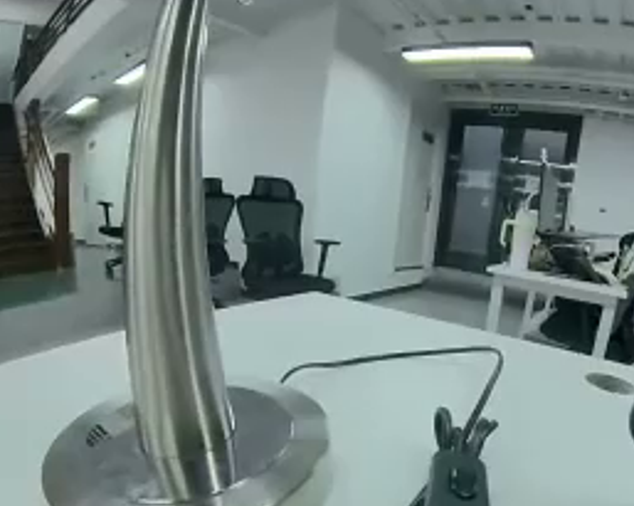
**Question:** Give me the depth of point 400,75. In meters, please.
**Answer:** 4.132 meters

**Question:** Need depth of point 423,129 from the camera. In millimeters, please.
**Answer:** 4615 millimeters

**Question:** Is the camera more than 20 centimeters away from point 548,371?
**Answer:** yes

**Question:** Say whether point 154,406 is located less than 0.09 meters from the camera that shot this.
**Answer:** no

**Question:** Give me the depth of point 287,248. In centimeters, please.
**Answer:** 295.1 centimeters

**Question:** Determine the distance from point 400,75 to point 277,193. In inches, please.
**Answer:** 89.0 inches

